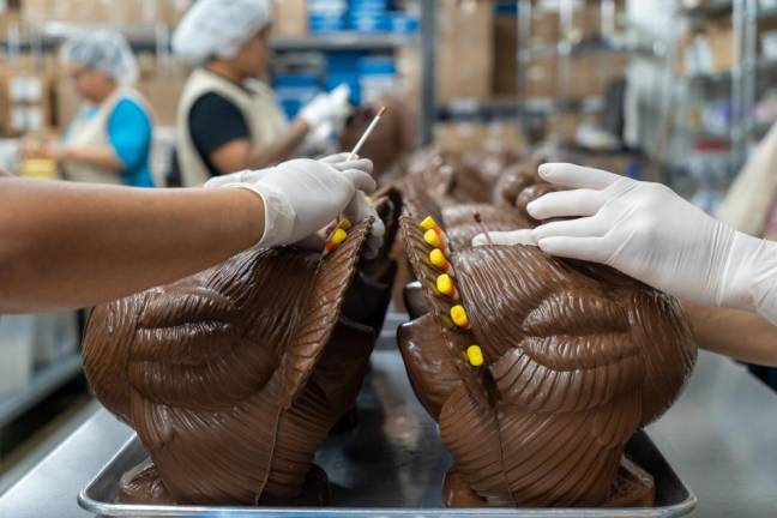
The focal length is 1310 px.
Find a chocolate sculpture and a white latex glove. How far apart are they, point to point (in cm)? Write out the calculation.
Chocolate sculpture: pixel (535, 365), depth ≈ 125.6 cm
White latex glove: pixel (301, 194), depth ≈ 131.3 cm
Offset across the image ≈ 28.2 cm
Depth offset = 131.3 - 125.6 = 5.7 cm
Total distance = sqrt(offset across the image^2 + depth offset^2) = sqrt(28.2^2 + 5.7^2) = 28.8 cm
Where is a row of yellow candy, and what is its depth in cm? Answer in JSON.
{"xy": [447, 282], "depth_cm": 125.3}
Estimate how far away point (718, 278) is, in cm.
131.9
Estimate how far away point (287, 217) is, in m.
1.293
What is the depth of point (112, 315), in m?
1.296
